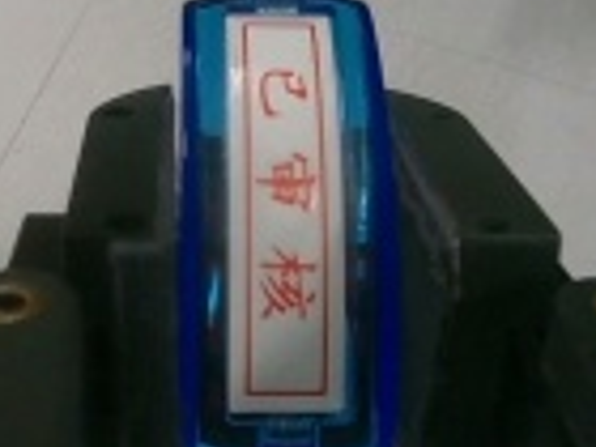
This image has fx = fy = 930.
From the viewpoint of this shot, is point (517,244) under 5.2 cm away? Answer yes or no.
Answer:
No
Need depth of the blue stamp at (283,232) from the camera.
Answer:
10.0 cm
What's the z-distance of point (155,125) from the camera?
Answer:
10.7 cm
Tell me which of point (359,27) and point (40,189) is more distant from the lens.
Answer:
Point (40,189)
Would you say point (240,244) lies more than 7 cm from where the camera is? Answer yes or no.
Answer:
Yes
